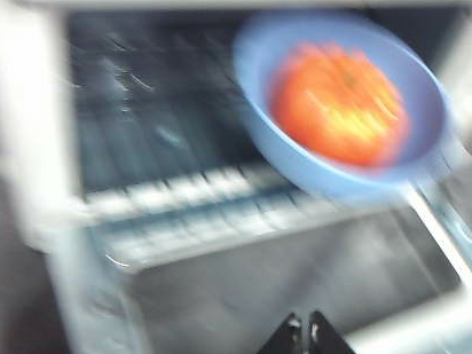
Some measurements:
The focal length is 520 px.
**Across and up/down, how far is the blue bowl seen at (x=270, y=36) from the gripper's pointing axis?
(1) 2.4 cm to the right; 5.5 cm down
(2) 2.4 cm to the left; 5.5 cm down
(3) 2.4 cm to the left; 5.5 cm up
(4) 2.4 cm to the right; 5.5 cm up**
(3)

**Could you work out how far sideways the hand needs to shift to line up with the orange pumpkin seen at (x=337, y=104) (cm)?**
1.9 cm to the right.

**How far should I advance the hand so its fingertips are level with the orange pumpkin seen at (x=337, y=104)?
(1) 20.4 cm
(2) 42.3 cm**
(1)

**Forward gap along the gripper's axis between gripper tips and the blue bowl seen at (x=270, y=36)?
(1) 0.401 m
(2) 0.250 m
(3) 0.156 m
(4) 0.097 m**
(2)

